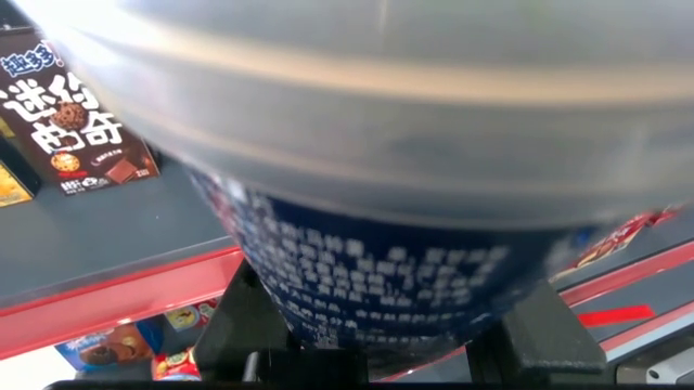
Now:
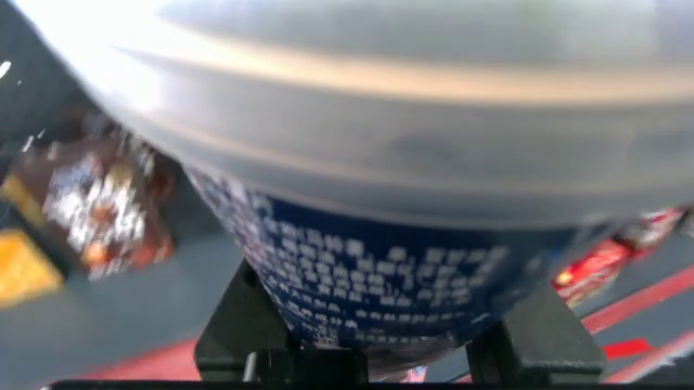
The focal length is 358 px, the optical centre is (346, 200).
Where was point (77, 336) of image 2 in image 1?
[45, 251]
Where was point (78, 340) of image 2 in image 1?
[46, 256]
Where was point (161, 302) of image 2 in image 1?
[141, 221]
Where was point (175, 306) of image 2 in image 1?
[157, 225]
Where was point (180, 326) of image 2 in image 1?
[161, 247]
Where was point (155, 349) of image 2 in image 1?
[132, 269]
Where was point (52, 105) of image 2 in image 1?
out of view
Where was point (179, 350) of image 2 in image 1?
[159, 272]
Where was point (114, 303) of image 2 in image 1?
[89, 220]
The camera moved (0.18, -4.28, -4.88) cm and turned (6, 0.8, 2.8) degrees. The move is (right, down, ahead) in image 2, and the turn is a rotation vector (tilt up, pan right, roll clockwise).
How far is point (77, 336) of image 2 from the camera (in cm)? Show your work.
Match in image 1: (45, 251)
Lens distortion: small
Corrected for the turn = (45, 251) rotated by (-6, -0.8, -2.8) degrees = (33, 306)
Disparity in x = 33 - 77 = -44 px
Pixels from centre = 33 - 346 = -313 px
Depth = (focal length * move right - pixels from centre * move ahead) / disparity = (358 * 0.18 - (-313) * (-4.88)) / (-44) = (64.44 - 1527.44) / (-44) = -1463 / (-44) = 33.2 cm
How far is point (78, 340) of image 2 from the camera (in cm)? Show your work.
Match in image 1: (46, 256)
Lens distortion: small
Corrected for the turn = (46, 256) rotated by (-6, -0.8, -2.8) degrees = (34, 312)
Disparity in x = 34 - 78 = -44 px
Pixels from centre = 34 - 346 = -312 px
Depth = (focal length * move right - pixels from centre * move ahead) / disparity = (358 * 0.18 - (-312) * (-4.88)) / (-44) = (64.44 - 1522.56) / (-44) = -1458.12 / (-44) = 33.1 cm
